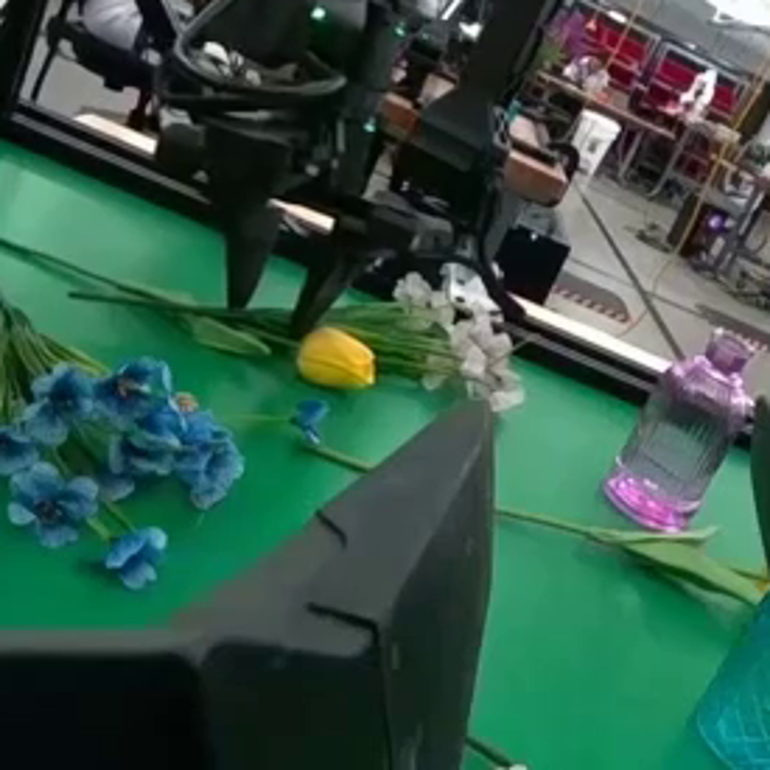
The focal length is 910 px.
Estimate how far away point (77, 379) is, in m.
0.353
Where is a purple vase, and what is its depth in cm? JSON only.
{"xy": [698, 410], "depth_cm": 56.1}
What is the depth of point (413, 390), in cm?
62.5
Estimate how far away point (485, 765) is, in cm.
33.6
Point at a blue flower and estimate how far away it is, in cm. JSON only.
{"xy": [51, 499], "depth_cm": 34.6}
